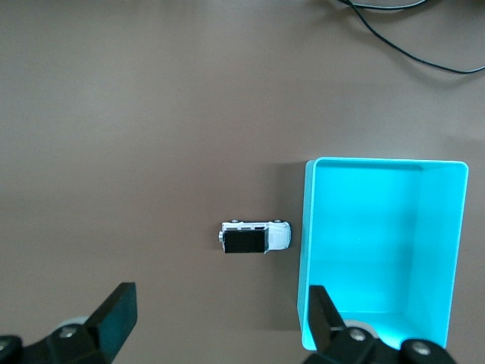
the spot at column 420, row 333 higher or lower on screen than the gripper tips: Lower.
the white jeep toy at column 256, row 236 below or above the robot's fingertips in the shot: Above.
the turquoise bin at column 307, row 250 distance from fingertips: 336 mm.
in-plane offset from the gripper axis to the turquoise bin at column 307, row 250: 116 mm to the right, 85 mm down.
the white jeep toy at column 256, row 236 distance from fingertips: 352 mm.
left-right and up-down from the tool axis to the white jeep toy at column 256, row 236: 35 mm to the right, 74 mm down.
